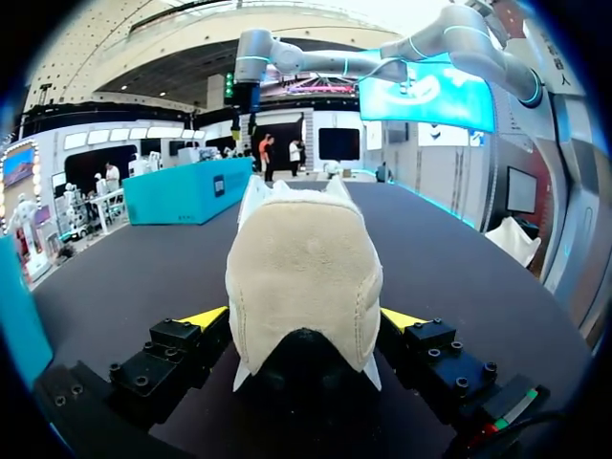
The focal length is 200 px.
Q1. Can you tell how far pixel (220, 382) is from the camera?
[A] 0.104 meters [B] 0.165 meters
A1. [A] 0.104 meters

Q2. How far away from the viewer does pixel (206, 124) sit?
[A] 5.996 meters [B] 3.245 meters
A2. [A] 5.996 meters

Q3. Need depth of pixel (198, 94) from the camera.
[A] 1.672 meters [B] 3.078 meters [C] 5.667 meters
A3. [C] 5.667 meters

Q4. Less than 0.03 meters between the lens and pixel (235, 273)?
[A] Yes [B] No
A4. [B] No

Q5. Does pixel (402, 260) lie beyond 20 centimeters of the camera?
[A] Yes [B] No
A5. [A] Yes

